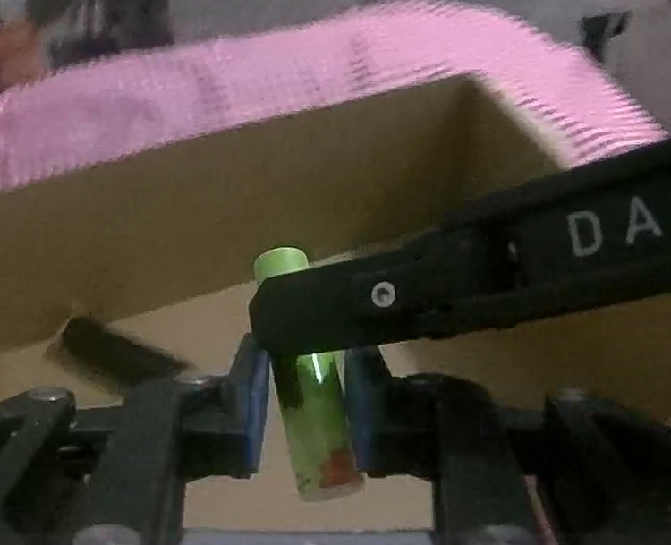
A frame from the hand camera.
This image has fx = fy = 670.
In camera coordinates, the spot at (314, 428) has a depth of thirteen centimetres.
In camera coordinates, the spot at (327, 29) has a depth of fifty-nine centimetres.
In camera coordinates, the spot at (369, 51) has a depth of fifty-seven centimetres.
In camera coordinates, the spot at (312, 467) has a depth of thirteen centimetres.
In camera coordinates, the spot at (329, 319) has a depth of twelve centimetres.
In camera coordinates, the spot at (80, 134) has a depth of fifty centimetres.
Measured from the camera, the spot at (62, 228) is thirty-four centimetres away.
In the real scene, the spot at (62, 228) and the spot at (329, 319) are separated by twenty-six centimetres, point to point.
